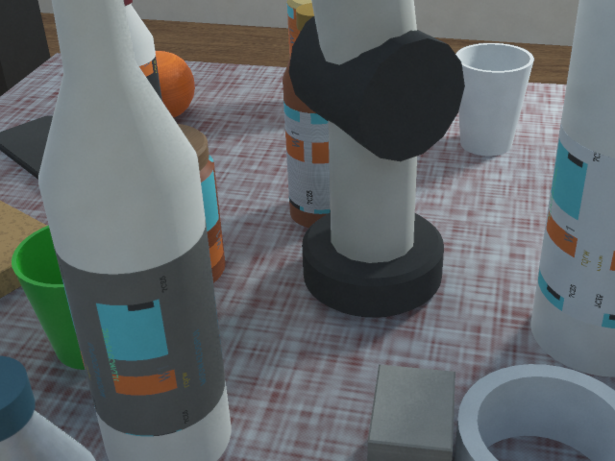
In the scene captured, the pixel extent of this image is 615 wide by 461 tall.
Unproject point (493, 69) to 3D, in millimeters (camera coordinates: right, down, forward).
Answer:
(175, -152, 780)

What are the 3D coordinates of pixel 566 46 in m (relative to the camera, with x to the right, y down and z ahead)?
(0.871, -0.619, 2.783)

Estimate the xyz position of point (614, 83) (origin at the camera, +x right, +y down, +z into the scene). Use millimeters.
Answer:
(159, -77, 430)

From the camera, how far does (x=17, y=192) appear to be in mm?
748

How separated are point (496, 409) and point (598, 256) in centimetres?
10.8

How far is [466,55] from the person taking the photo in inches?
30.18

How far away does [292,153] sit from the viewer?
65.3 centimetres

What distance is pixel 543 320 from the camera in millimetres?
542

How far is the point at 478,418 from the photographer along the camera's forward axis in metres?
0.448

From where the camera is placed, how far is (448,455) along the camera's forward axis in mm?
417

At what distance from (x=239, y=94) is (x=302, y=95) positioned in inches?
14.54

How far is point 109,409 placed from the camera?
44.4 centimetres

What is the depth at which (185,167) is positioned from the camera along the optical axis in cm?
38.5

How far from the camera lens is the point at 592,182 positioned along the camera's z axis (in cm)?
46.5
